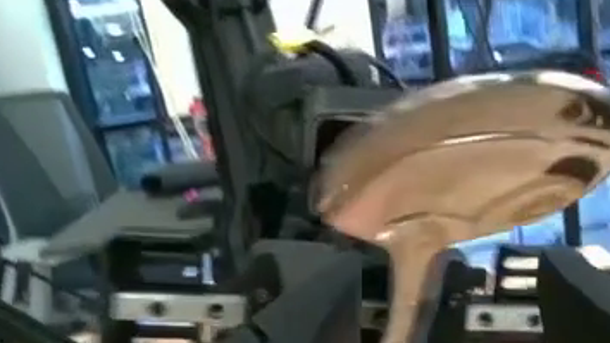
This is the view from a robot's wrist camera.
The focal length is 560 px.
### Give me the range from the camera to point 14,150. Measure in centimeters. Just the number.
207.9

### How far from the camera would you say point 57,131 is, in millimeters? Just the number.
2417

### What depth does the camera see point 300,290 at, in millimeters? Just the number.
85

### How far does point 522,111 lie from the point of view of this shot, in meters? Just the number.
0.110

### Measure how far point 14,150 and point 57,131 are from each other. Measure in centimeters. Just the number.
34.9

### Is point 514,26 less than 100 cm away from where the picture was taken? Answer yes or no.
No

